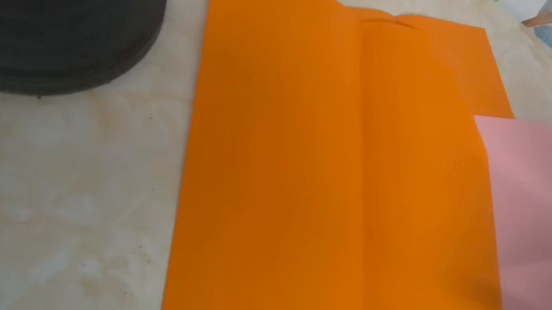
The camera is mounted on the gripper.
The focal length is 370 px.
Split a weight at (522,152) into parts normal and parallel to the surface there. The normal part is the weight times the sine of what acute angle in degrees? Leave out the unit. 87
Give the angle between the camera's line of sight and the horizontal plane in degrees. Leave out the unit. 62
